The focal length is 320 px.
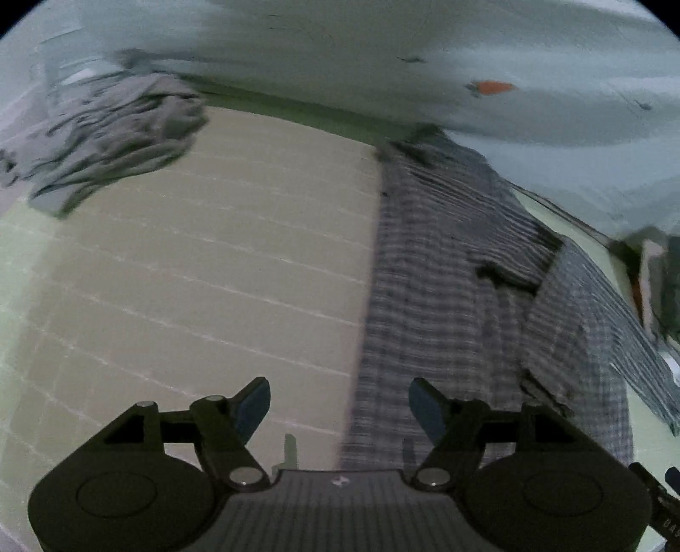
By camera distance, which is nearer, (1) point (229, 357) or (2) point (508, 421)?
(2) point (508, 421)

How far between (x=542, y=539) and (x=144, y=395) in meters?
0.219

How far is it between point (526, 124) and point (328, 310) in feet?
1.482

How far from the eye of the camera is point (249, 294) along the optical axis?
242 millimetres

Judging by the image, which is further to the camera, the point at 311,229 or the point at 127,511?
the point at 311,229

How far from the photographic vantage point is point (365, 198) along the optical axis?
0.348 meters

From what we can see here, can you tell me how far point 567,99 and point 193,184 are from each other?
542mm

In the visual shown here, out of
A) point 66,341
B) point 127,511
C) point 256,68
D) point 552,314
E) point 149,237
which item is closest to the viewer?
point 127,511

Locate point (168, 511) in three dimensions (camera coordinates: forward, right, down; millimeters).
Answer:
(42, -30, 37)

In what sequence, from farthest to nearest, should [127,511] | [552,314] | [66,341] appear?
[552,314]
[66,341]
[127,511]

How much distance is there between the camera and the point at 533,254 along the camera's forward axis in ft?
1.099

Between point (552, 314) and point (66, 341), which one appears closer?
point (66, 341)

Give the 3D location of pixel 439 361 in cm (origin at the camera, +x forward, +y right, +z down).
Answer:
(22.5, 7.7, 4.0)

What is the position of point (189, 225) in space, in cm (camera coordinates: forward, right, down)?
(26.6, -13.7, -7.7)

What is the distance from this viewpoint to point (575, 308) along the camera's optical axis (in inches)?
11.74

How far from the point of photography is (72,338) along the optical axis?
18.0cm

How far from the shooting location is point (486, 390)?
0.219 metres

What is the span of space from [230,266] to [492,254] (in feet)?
0.849

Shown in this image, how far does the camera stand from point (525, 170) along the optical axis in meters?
0.467

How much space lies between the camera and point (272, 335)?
0.748ft

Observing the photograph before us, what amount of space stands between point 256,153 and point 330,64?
18.0 centimetres

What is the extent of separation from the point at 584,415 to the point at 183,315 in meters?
0.410

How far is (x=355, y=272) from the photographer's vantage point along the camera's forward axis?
28.1 centimetres
